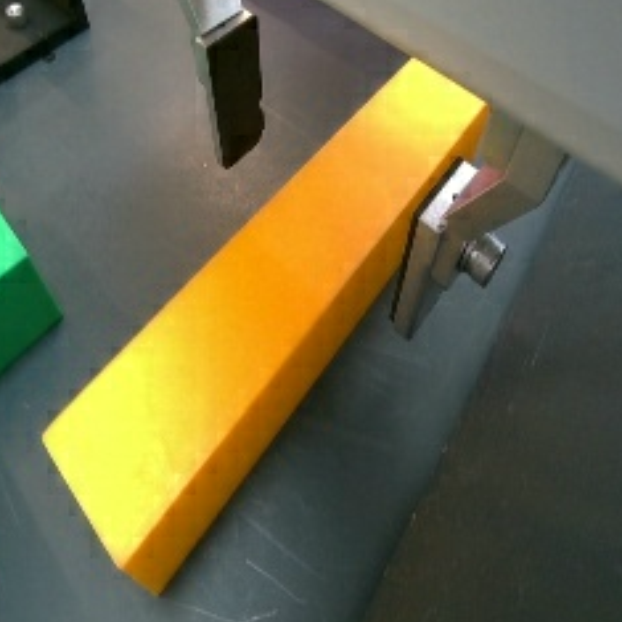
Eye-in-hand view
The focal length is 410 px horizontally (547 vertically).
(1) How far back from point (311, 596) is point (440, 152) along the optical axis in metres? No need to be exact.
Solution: About 0.03 m.
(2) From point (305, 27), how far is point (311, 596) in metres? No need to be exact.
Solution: About 0.24 m.
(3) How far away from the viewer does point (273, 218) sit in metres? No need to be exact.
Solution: About 0.14 m.
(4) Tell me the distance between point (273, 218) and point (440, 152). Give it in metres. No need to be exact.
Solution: About 0.07 m.
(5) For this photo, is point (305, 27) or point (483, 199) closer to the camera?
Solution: Point (483, 199).
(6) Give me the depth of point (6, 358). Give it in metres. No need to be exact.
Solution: About 0.15 m.
